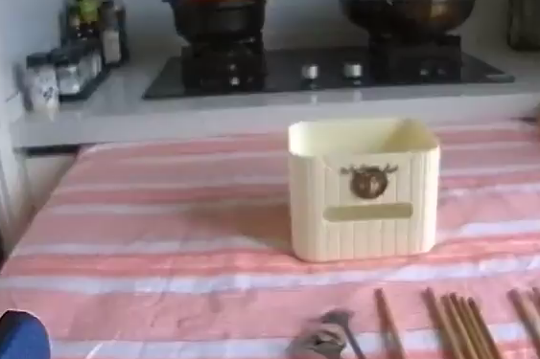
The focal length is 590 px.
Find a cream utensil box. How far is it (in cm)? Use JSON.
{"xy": [359, 178], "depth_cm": 61.3}
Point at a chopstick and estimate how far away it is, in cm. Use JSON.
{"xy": [386, 317], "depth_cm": 53.6}
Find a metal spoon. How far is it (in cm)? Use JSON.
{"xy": [316, 343], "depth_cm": 50.8}
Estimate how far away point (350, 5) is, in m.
1.27
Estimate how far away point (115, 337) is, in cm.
51.7
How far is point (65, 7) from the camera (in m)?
1.39
